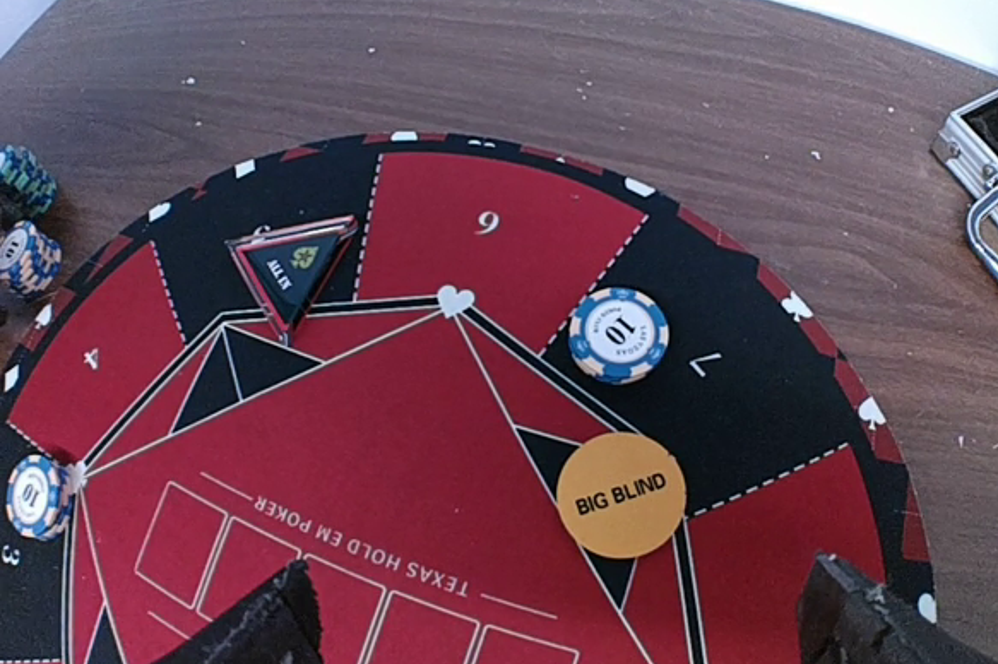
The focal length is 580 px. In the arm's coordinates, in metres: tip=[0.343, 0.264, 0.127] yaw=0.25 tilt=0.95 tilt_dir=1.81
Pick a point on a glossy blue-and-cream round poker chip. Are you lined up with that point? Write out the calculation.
Glossy blue-and-cream round poker chip: at (618, 341)
Where the gripper would land if lowered straight down: (565, 605)
Error right in the image ≈ 0.024 m
Error up in the image ≈ 0.101 m
Image right, in the arm's axes = (cos(yaw), sin(yaw)) = (cos(0.25), sin(0.25)) = (0.969, 0.247)
Image up, in the arm's axes = (-sin(yaw), cos(yaw)) = (-0.247, 0.969)
Move = error right × image right + error up × image up = 0.024 × (0.969, 0.247) + 0.101 × (-0.247, 0.969) = (-0.002, 0.104) m
New position = tip + move = (0.343, 0.264) + (-0.002, 0.104) = (0.341, 0.368) m
Distance to move = √((-0.002)² + 0.104²) = 0.104 m
Lined up (within 0.02 m)? 0.104 ≥ 0.02, so no
